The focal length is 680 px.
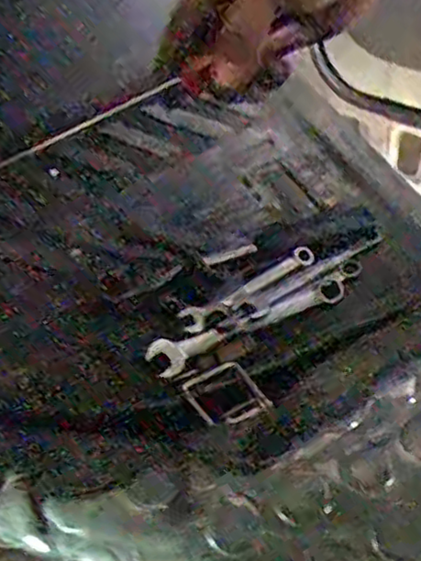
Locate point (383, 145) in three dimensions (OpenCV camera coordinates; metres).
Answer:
(0.225, -0.173, 0.897)

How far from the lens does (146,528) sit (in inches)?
9.44

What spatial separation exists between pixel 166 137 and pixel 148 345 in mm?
199

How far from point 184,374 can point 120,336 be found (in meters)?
0.055

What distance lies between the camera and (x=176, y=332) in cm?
51.9

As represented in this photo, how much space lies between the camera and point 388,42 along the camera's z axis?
67.7 centimetres

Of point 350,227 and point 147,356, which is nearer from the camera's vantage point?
point 147,356

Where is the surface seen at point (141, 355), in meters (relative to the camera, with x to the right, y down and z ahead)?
(-0.050, 0.055, 0.502)

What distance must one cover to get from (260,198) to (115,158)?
15.1 centimetres

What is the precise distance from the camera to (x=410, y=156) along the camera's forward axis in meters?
0.894

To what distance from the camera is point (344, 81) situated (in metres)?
0.767

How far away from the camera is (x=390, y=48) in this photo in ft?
2.235

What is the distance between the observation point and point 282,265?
566 mm

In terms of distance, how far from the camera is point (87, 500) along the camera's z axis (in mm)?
248

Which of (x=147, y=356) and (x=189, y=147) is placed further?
(x=189, y=147)

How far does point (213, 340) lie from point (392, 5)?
1.208 feet

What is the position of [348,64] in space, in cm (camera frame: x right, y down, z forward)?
(15.0, -22.8, 76.0)

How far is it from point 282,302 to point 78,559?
339mm

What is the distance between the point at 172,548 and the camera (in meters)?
0.233

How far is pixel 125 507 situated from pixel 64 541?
0.024 meters
